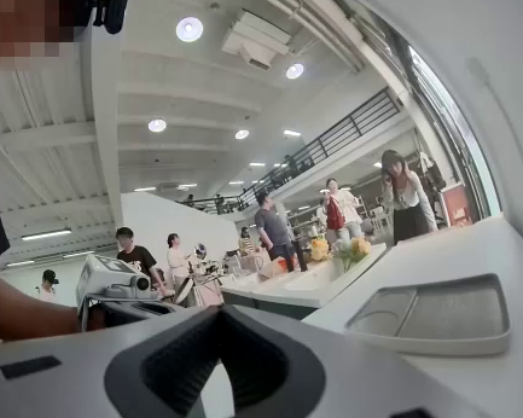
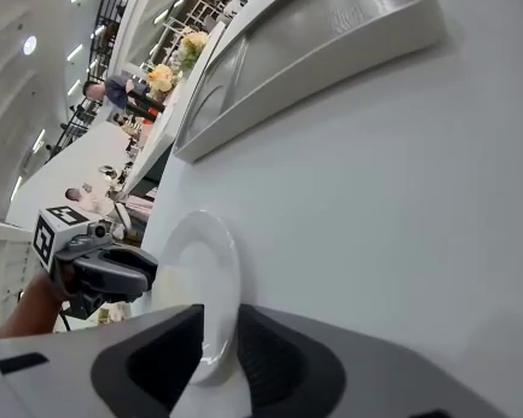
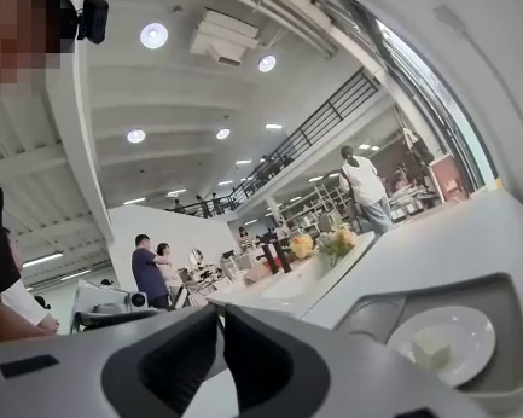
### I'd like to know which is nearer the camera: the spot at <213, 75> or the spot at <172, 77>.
The spot at <172, 77>

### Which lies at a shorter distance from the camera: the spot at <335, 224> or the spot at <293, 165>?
The spot at <335, 224>

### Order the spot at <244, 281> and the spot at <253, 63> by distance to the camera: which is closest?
The spot at <244, 281>

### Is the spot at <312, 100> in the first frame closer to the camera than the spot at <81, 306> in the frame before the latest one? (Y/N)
N

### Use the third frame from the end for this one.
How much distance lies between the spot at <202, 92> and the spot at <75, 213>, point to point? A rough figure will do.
Approximately 411 cm

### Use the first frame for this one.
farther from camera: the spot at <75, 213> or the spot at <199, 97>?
The spot at <199, 97>

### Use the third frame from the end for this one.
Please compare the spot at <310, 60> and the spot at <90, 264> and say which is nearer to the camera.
The spot at <90, 264>

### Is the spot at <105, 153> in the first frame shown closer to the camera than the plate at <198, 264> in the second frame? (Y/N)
N

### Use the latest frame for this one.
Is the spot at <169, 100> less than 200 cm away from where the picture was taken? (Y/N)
N

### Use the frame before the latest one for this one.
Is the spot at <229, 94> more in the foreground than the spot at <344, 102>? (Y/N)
N

